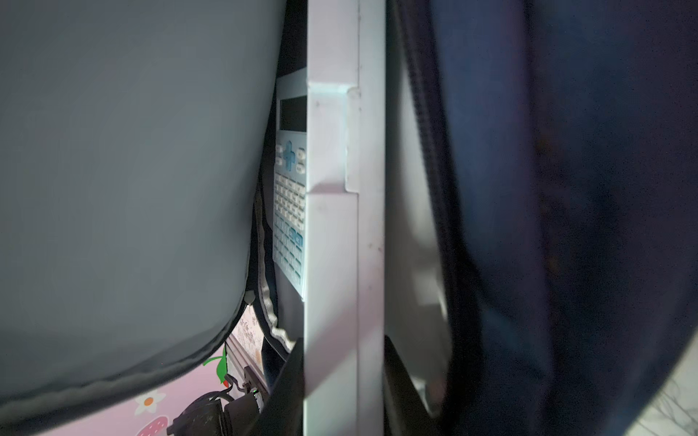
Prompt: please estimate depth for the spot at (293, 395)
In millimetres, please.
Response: The camera is separated from the spot at (293, 395) by 69 millimetres.

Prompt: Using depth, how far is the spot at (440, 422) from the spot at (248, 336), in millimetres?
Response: From the spot at (440, 422) to the spot at (248, 336) it is 557 millimetres.

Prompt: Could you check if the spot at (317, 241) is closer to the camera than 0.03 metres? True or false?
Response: false

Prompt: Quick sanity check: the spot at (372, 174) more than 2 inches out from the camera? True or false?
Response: true

